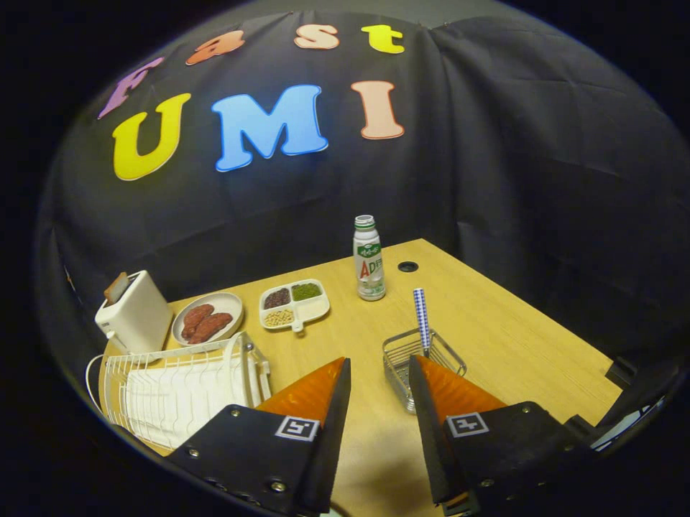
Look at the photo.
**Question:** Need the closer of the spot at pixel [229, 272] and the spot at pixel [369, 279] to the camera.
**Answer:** the spot at pixel [369, 279]

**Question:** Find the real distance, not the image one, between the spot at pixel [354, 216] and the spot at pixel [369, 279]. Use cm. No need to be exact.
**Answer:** 40 cm

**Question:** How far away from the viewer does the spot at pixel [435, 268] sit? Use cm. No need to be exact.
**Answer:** 55 cm

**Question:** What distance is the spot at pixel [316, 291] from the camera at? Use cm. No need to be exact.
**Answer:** 52 cm

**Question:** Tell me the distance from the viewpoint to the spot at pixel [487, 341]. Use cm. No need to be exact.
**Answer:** 31 cm

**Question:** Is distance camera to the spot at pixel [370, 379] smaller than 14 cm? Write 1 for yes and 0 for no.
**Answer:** 0

